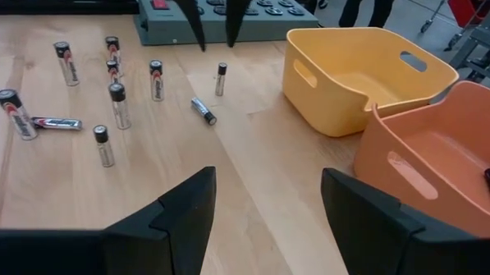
<question>Does shifting the gripper rightward move it away from the smooth yellow bin @ (x=348, y=71)?
A: Yes
B: No</question>
<answer>B</answer>
<question>Which way along the image's horizontal axis does the copper-and-black battery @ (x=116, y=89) need to go to meet the orange bin @ (x=430, y=148)? Choose left or right.
A: left
B: right</question>
<answer>B</answer>
<question>quick depth q: does the smooth yellow bin @ (x=348, y=71) need to go farther from the cam or closer to the cam to get to the copper-and-black battery?
A: farther
B: closer</question>
<answer>B</answer>
<question>Vertically in the frame, which direction is the copper-and-black battery from the orange bin @ (x=430, y=148): down or up?
A: up
B: down</question>
<answer>A</answer>
<question>With respect to the image's vertical axis, is the smooth yellow bin @ (x=348, y=71) displaced down or up from the orange bin @ (x=430, y=148)?
A: up
B: down</question>
<answer>A</answer>
